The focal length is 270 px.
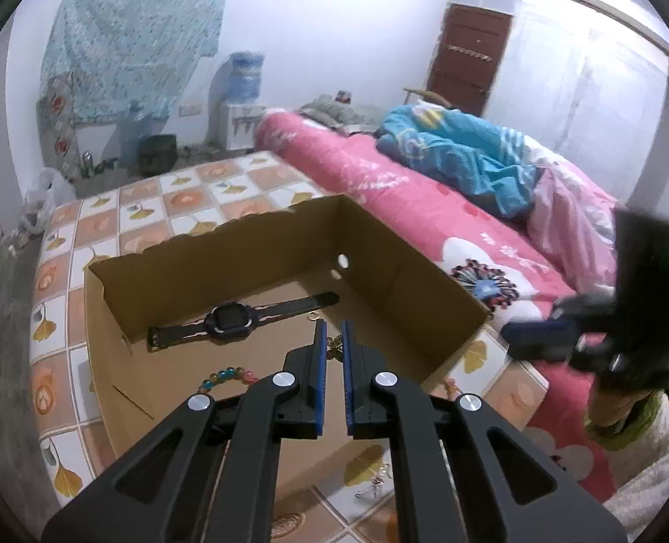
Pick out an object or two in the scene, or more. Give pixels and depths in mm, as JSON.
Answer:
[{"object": "cardboard box", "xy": [422, 289], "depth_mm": 272}]

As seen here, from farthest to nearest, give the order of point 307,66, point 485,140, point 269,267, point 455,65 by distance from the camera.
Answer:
point 455,65 → point 307,66 → point 485,140 → point 269,267

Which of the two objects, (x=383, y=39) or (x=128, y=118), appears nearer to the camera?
(x=128, y=118)

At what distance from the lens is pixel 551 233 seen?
498 mm

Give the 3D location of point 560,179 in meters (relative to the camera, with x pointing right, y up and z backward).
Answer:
(0.585, 0.232, -0.491)

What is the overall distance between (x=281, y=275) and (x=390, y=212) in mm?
260

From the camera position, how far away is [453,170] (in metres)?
0.63

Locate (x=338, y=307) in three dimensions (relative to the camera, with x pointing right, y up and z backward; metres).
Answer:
(0.005, -0.045, -0.336)

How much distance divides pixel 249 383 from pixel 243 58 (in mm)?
1919

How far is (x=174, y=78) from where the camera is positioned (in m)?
1.27

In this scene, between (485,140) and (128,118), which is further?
(128,118)

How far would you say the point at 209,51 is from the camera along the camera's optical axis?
49.76 inches

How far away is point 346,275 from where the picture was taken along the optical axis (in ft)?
1.18

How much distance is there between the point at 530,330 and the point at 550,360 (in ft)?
0.08

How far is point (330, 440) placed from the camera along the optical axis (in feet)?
0.72

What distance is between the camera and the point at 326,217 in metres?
0.33

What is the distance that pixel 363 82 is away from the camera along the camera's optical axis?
2080mm

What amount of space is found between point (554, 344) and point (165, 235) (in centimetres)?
48.2
